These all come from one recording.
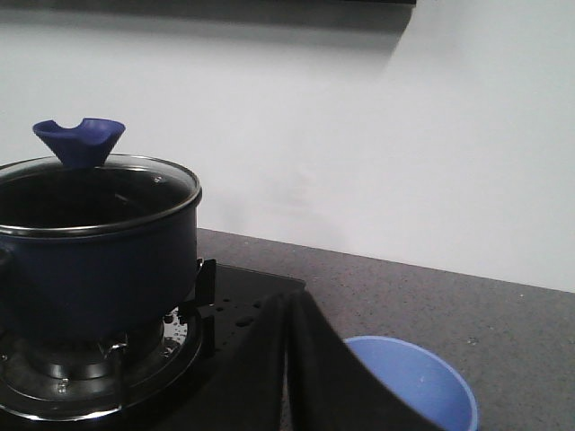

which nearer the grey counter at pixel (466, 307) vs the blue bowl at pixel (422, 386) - The blue bowl
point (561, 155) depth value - 19.7 inches
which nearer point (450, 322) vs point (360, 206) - Point (450, 322)
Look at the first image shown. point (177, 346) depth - 15.5 inches
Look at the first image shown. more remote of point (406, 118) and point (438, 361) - Point (406, 118)
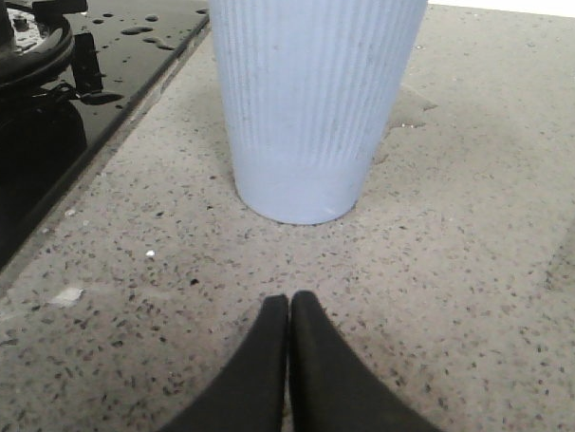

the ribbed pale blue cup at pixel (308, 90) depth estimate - 5.7 inches
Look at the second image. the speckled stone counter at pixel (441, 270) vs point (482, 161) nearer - The speckled stone counter at pixel (441, 270)
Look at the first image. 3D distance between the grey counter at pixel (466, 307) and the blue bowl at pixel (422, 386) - 10.6 inches
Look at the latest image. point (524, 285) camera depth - 7.3 inches
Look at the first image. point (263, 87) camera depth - 21.9 inches
